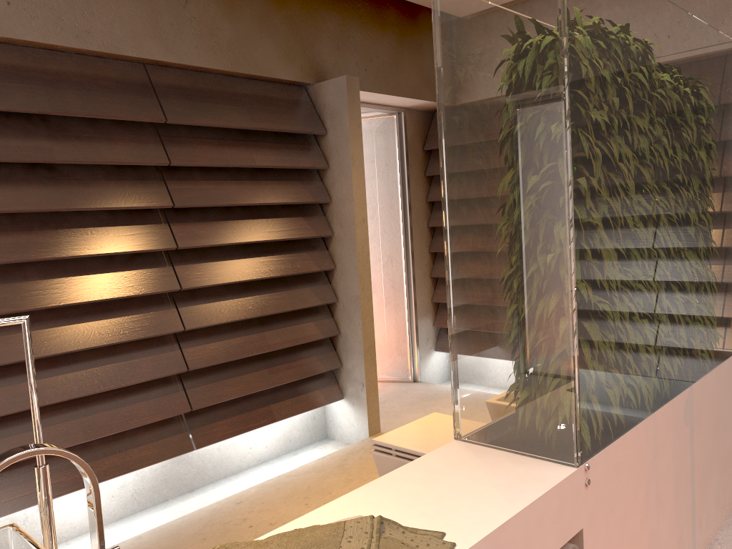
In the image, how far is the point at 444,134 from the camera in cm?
163

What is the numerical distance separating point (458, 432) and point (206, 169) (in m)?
1.97

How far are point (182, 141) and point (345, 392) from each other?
5.43 ft

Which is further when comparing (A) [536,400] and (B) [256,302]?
(B) [256,302]

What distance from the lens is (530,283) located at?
4.96ft

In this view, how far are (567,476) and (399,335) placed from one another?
3267mm

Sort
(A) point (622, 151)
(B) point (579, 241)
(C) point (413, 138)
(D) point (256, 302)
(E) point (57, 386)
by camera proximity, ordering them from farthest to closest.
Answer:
(C) point (413, 138), (D) point (256, 302), (E) point (57, 386), (A) point (622, 151), (B) point (579, 241)

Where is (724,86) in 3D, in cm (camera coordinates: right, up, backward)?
(130, 69, -231)

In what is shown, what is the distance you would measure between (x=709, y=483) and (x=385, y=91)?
2.81 meters

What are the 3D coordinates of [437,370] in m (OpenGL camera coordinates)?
(0.55, -0.74, -4.87)

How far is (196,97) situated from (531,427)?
227 centimetres

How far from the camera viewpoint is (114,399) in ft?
9.02

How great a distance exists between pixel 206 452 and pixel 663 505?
7.08ft

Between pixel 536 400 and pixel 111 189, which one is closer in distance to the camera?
pixel 536 400

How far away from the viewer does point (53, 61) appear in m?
2.60

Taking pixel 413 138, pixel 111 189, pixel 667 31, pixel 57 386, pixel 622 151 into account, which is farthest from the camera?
pixel 413 138

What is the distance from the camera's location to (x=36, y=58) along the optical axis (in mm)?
2560

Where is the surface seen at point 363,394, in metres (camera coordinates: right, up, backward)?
(-0.01, -0.68, -3.57)

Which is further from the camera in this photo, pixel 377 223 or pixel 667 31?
pixel 377 223

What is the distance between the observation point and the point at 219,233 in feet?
10.1

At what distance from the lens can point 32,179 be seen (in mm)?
2495

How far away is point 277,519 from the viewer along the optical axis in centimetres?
264

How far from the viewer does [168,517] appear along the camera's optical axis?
9.43ft
